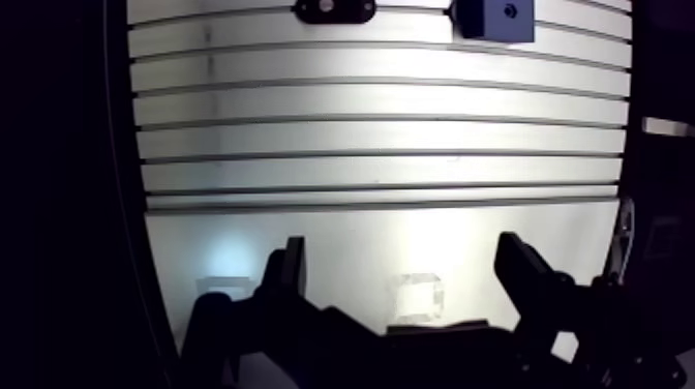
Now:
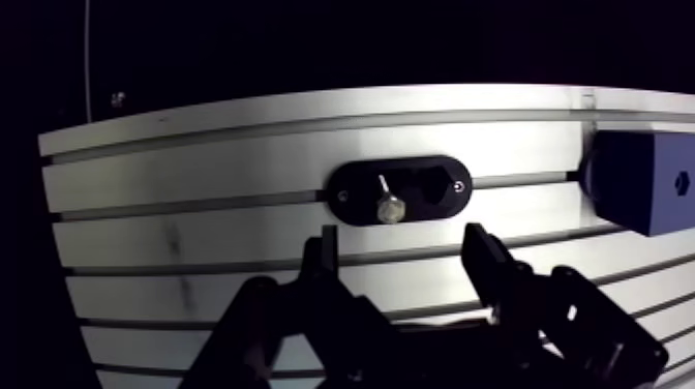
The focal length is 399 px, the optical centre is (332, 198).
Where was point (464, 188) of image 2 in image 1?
[371, 7]
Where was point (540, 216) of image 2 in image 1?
[422, 32]
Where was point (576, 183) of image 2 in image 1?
[447, 16]
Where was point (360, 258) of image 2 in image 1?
[313, 45]
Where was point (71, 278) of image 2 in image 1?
[134, 65]
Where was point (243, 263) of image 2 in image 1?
[246, 47]
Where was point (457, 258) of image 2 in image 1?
[369, 49]
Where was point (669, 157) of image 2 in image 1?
out of view
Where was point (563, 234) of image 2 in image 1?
[442, 47]
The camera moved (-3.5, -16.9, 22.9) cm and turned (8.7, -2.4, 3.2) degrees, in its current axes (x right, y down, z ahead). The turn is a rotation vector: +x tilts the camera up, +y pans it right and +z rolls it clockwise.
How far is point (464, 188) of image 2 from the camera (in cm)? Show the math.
Match in image 1: (371, 7)
Lens distortion: too large to triangulate
Estimated depth: about 27.2 cm
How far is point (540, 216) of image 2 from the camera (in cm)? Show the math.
Match in image 1: (422, 32)
Lens distortion: too large to triangulate
Estimated depth: about 28.7 cm
